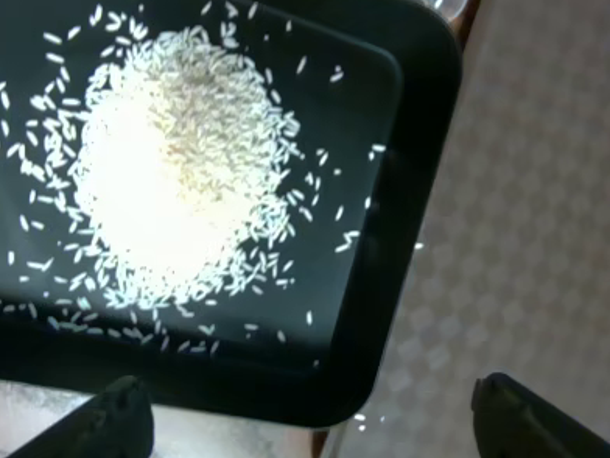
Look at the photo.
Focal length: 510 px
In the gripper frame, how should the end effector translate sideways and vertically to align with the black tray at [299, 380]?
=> Go 0.4 centimetres left and 10.9 centimetres down.
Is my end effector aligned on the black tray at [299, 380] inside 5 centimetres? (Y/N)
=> N
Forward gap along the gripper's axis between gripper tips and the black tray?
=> About 12.2 centimetres, forward only.
